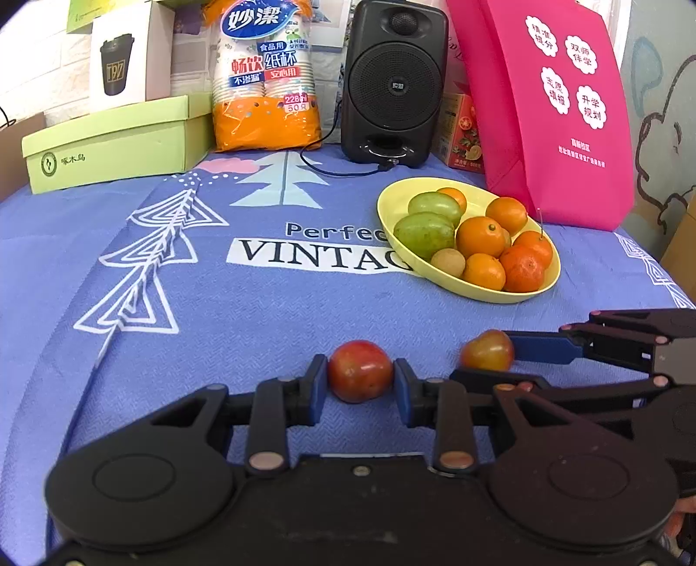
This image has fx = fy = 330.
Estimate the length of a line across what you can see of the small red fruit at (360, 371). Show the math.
Physical span: about 3.0 cm
Edge pixels: (360, 340), (360, 402)
Span in pixels = 402 - 340 = 62 px
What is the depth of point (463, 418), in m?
0.08
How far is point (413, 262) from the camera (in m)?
0.24
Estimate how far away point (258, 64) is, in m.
0.34
